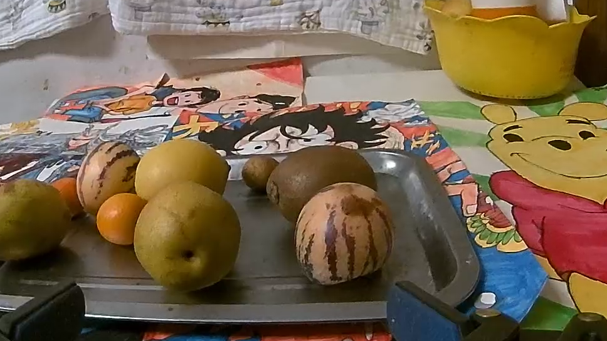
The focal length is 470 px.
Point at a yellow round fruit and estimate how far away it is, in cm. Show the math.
Pixel: (180, 167)
Opposite edges: (136, 172), (227, 164)
Size in the image = sqrt((227 - 136)^2 + (172 - 164)^2) = 91 px
Real size ≈ 6.1 cm
Distance = focal length * real size / size in the image = 470 * 6.1 / 91 = 31.5 cm
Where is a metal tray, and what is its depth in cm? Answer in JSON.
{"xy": [438, 242], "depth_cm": 23.3}
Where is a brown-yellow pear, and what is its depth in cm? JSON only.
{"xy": [187, 234], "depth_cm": 20.9}
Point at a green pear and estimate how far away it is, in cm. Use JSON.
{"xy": [14, 220], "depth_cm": 26.5}
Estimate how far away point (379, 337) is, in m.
0.188
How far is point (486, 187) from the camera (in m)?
0.286
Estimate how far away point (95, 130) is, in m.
0.548
